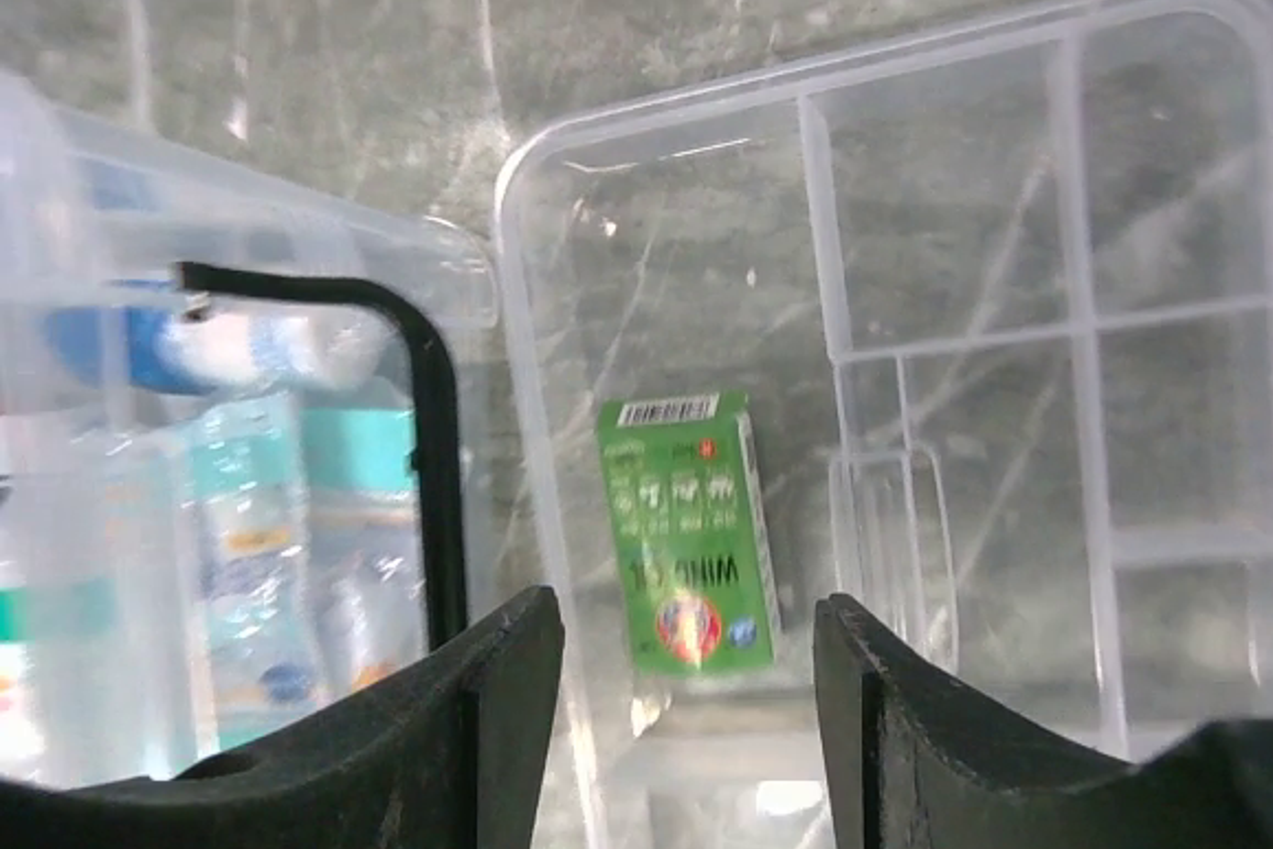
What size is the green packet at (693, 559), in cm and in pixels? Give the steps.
Real size ≈ 6.2 cm
Endpoints: (669, 399), (710, 673)
Size in the image = √((710 - 669)² + (673 - 399)²) = 277 px
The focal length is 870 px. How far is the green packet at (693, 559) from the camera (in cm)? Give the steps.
Distance = focal length · real size / size in the image = 870 · 6.2 / 277 = 19.5 cm
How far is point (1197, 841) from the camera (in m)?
0.034
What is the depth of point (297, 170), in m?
0.230
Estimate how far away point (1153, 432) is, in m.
0.182
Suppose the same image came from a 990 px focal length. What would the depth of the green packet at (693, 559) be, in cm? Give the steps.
Distance = focal length · real size / size in the image = 990 · 6.2 / 277 = 22.2 cm
